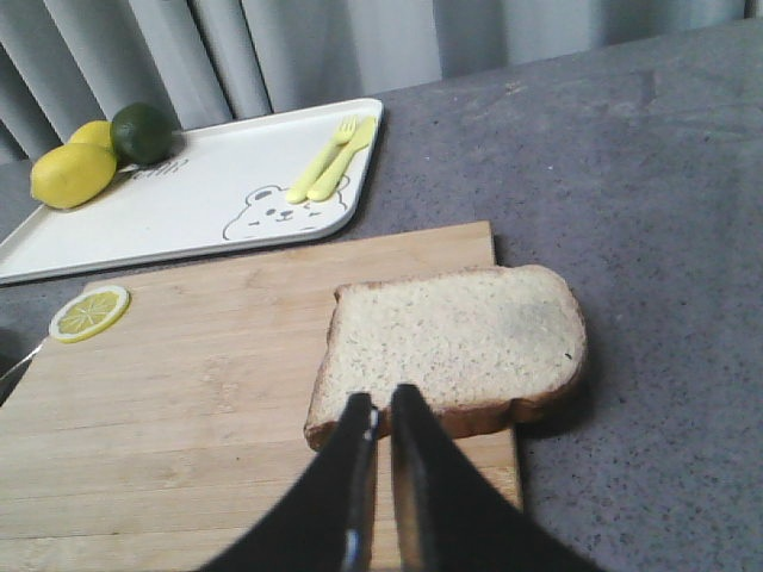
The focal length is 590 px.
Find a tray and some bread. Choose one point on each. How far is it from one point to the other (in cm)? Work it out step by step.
Tray: at (212, 199), depth ≈ 57.9 cm
Bread: at (489, 340), depth ≈ 29.7 cm
Gap in the image plane ≈ 24.3 cm
Depth gap = 57.9 - 29.7 = 28.2 cm
Straight-line distance = √(gap in the image plane² + depth gap²) = √(24.3² + 28.2²) = 37.2 cm
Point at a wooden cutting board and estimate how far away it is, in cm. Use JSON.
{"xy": [152, 437], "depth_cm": 32.6}
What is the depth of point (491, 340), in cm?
29.7
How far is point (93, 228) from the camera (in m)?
0.592
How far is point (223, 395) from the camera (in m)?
0.339
